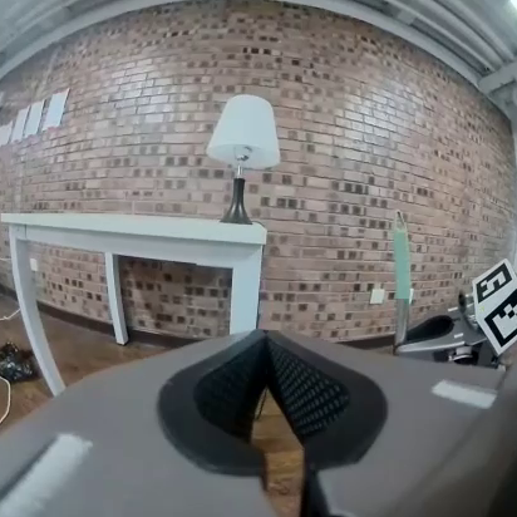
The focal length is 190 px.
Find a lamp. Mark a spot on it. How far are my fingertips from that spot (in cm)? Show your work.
Where the fingertips would meet: pixel (276, 325), depth ≈ 11.0 cm
Lamp: pixel (245, 134), depth ≈ 43.3 cm
Forward = object depth - fingertip depth = 43.3 - 11.0 = 32.3 cm
Right of the fingertips ≈ -5.3 cm
Down from the fingertips ≈ -31.1 cm
Distance = √(forward² + right² + down²) = √(32.3² + (-5.3)² + (-31.1)²) = 45.2 cm
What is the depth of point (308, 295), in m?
0.993
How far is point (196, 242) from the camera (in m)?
0.332
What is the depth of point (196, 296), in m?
0.948
